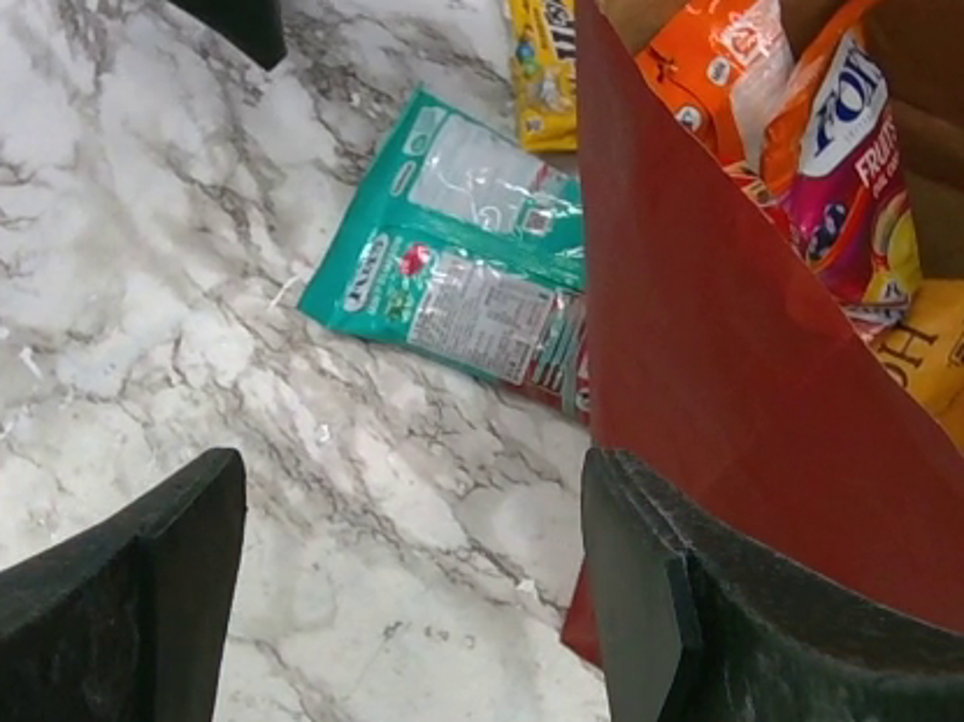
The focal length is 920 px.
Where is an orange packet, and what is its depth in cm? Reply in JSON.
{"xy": [716, 63], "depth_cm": 36.8}
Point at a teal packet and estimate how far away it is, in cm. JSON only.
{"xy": [454, 261], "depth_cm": 44.7}
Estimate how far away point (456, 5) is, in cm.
53.4
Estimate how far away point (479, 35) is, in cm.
52.7
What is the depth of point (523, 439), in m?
0.452
